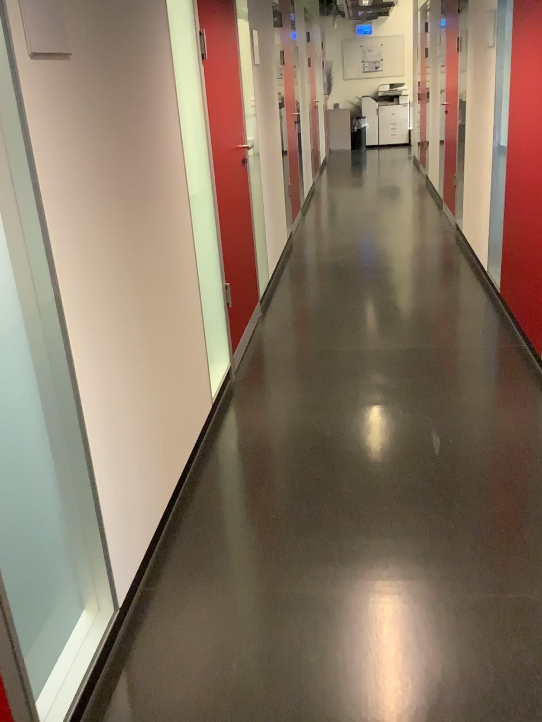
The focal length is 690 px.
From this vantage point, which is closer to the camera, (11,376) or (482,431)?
(11,376)

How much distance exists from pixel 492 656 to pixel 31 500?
120 centimetres

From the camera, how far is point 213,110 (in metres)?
3.29

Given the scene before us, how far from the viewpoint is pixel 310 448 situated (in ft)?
9.25

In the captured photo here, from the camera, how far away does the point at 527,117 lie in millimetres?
3342

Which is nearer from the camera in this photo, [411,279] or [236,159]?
[236,159]

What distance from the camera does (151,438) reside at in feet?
7.32

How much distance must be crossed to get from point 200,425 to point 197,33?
1.67 m

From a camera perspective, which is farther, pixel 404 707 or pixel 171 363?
pixel 171 363

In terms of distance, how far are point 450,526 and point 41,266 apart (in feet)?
4.98

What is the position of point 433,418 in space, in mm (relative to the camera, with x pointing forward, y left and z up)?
(2974, -701, -249)

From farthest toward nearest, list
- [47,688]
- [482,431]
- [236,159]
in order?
[236,159] → [482,431] → [47,688]

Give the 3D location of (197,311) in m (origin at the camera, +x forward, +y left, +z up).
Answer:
(2.79, 0.30, 0.20)

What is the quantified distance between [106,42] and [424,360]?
89.4 inches

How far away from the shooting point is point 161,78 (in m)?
2.35

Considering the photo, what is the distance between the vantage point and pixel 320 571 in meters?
2.12

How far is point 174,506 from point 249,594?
50 cm

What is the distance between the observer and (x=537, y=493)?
2.40 metres

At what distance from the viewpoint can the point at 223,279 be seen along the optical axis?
140 inches

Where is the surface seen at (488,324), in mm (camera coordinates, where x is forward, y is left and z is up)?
(3936, -1251, 207)

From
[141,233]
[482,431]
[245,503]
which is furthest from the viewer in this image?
[482,431]

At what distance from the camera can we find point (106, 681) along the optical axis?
5.92 ft

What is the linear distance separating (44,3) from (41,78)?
0.17 metres
